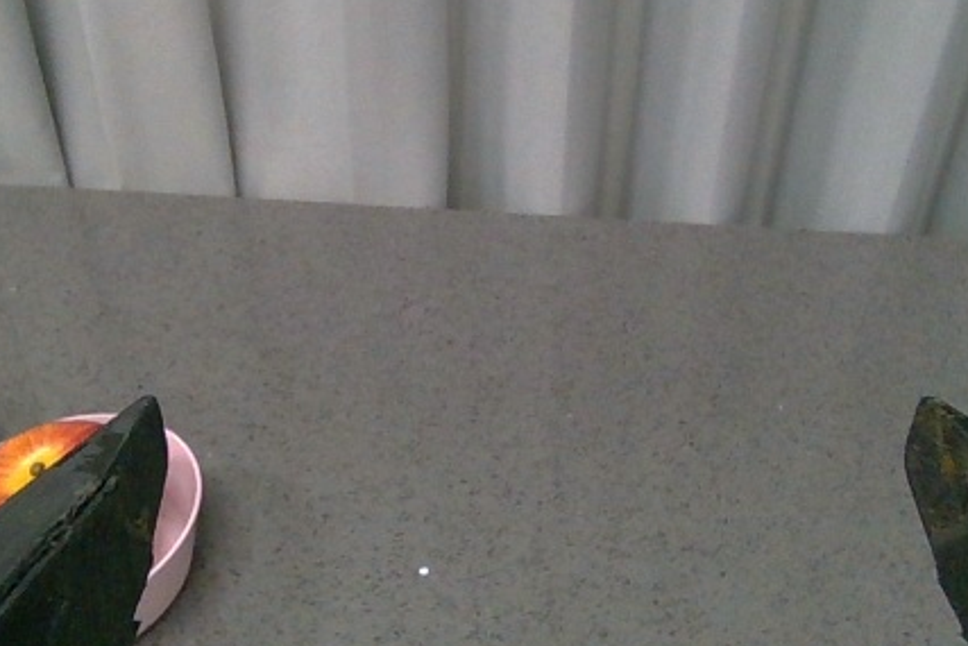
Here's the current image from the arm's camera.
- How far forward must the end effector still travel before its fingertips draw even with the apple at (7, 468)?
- 22.4 centimetres
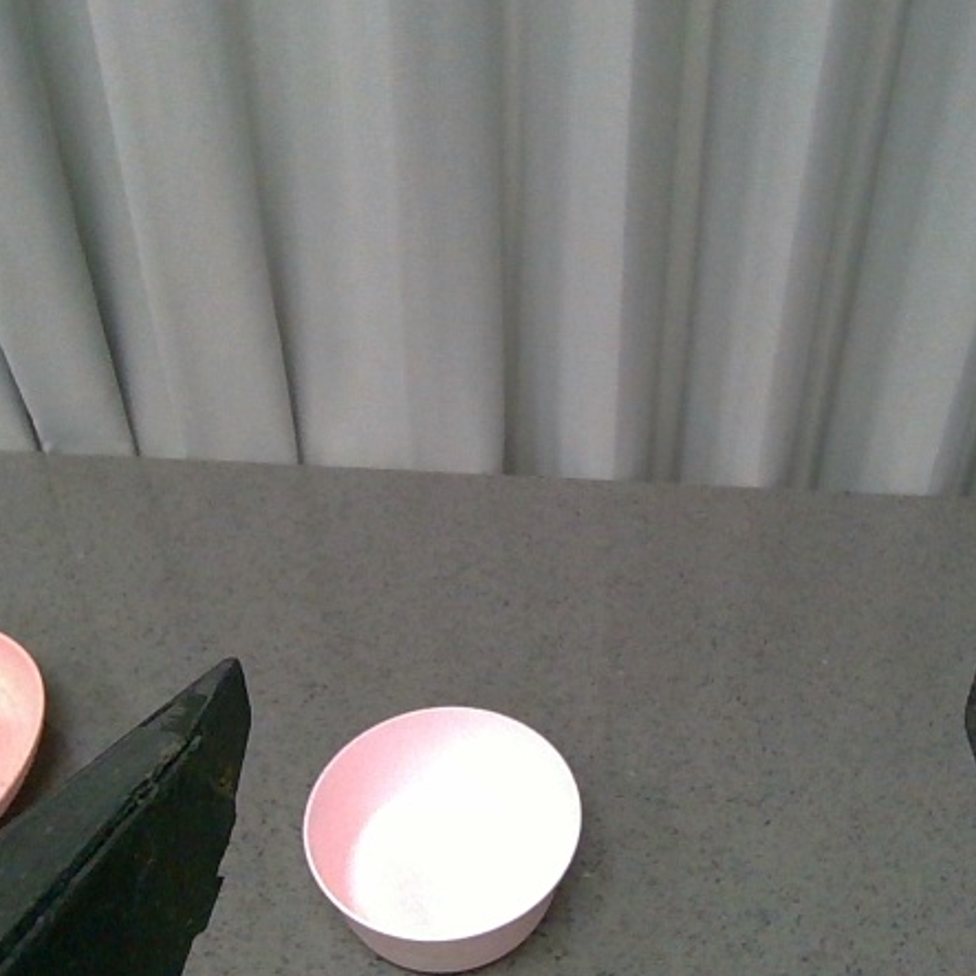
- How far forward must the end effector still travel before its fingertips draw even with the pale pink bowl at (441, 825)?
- 21.5 centimetres
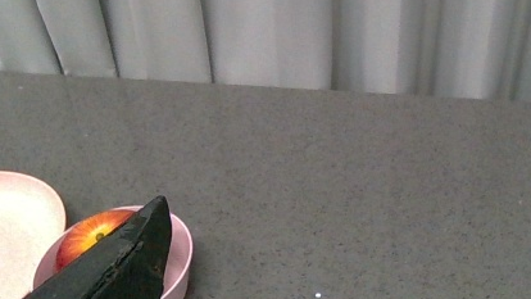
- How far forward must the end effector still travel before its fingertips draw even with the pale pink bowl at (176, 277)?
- 21.2 centimetres
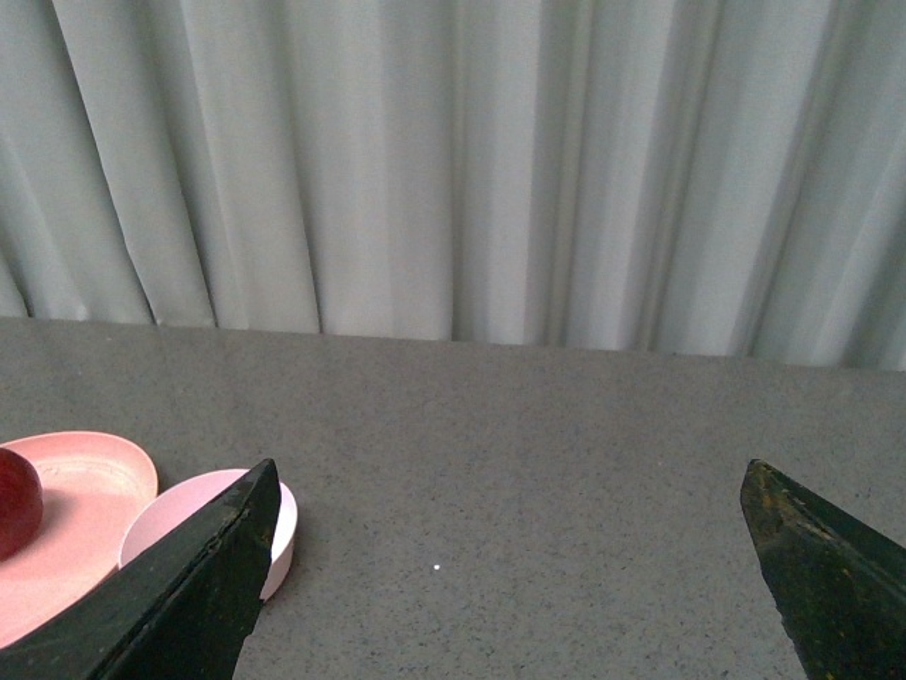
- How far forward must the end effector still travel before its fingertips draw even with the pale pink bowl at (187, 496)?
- 24.7 centimetres
